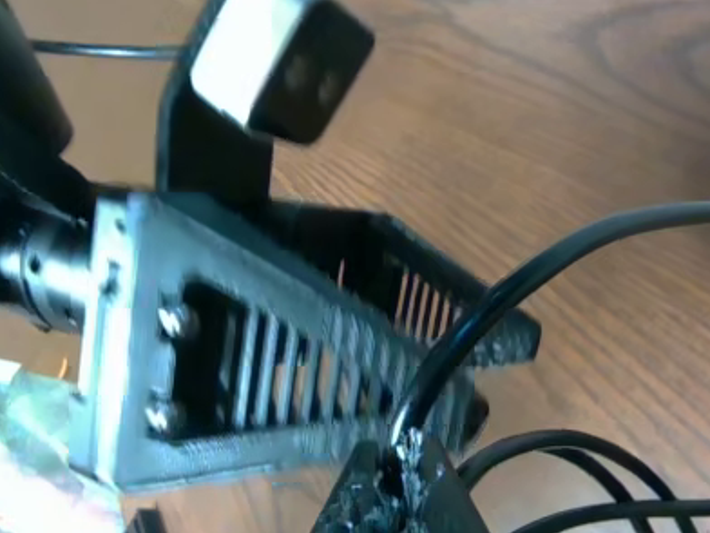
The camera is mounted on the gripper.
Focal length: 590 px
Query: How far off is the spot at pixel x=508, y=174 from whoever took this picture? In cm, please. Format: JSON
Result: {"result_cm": 47.1}
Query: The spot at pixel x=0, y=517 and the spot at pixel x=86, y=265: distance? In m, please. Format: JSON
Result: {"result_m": 1.069}
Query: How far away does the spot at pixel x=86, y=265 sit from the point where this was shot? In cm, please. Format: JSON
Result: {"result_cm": 18.0}
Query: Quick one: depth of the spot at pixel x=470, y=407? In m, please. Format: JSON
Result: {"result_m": 0.119}
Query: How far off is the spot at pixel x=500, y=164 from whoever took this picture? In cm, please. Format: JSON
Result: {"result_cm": 48.0}
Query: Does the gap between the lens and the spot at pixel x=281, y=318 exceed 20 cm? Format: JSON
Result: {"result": false}
